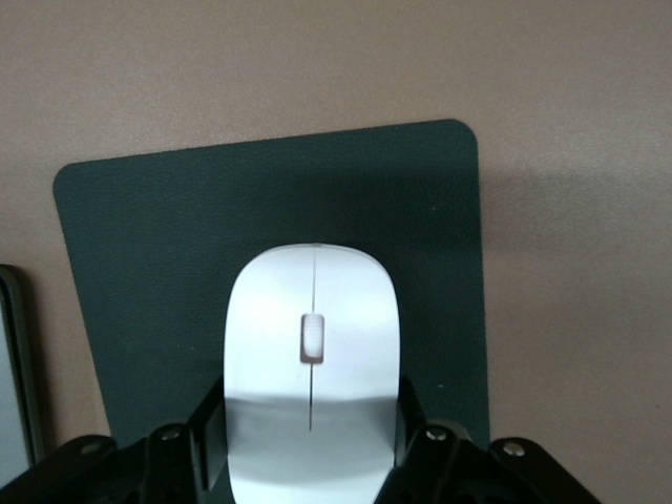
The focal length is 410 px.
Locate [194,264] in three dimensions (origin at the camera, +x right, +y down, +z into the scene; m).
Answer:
(-0.057, 0.003, 0.160)

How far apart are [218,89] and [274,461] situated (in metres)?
0.13

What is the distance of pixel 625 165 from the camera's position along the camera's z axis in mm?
156

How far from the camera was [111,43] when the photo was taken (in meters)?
0.15

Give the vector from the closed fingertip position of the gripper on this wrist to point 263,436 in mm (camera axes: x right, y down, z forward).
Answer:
(-15, -2, -28)

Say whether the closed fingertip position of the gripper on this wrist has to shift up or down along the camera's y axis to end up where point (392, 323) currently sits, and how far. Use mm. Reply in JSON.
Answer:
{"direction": "up", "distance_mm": 40}

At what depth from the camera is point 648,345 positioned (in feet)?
0.56

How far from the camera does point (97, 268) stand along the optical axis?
0.526 ft

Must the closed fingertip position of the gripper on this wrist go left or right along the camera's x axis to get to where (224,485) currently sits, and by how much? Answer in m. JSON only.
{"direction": "left", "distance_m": 0.040}

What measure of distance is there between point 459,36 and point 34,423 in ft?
0.74

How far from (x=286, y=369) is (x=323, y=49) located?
114 millimetres

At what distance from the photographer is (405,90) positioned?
0.15m

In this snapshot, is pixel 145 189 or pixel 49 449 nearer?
pixel 145 189

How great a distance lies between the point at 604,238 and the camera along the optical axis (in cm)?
16.1

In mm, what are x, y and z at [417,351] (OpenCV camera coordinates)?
(32, 39, 167)

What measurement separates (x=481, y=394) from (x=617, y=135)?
0.379 feet

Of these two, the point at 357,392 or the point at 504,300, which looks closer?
the point at 357,392

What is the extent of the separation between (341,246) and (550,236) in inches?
3.27

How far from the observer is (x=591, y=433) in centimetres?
17.6

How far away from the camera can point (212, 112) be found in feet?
0.49

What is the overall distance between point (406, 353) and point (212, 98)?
0.12 m

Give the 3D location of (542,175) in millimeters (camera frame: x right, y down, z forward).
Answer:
(78, -31, 156)

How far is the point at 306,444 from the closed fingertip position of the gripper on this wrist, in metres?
0.03

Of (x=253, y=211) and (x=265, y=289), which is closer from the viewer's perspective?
(x=265, y=289)

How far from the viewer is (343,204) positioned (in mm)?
157
